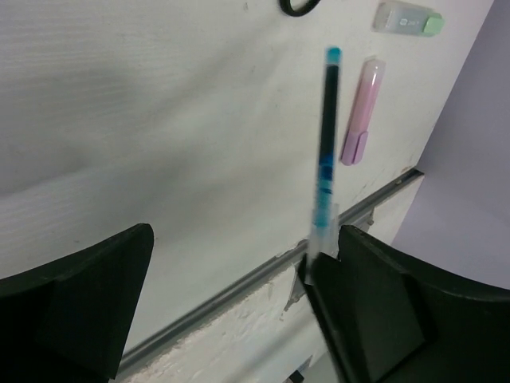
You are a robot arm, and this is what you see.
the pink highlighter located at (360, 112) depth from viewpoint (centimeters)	32
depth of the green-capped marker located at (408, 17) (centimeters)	28
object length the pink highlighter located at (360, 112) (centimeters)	12
